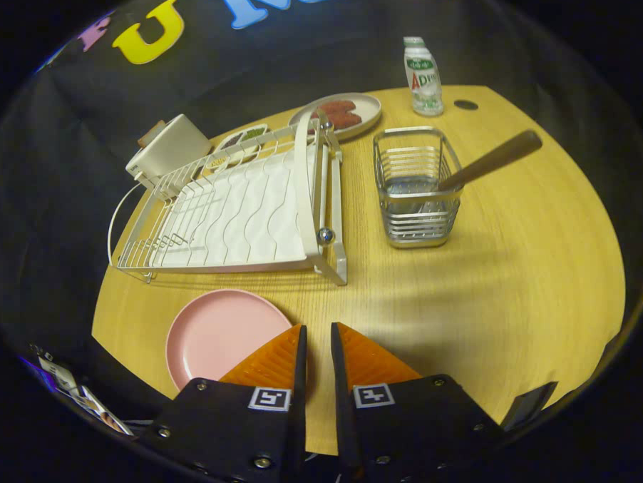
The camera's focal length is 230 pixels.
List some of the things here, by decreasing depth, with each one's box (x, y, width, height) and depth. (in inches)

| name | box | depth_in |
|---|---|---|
| white plate | [289, 93, 92, 48] | 16.5 |
| white dish rack | [107, 111, 240, 174] | 13.7 |
| metal wire basket | [373, 126, 89, 122] | 10.4 |
| pink plate | [166, 289, 126, 101] | 9.5 |

